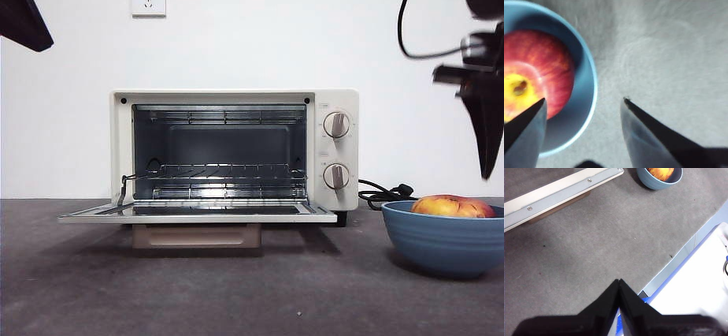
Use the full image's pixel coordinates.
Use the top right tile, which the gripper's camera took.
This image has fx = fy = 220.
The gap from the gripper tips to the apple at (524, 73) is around 5 cm.
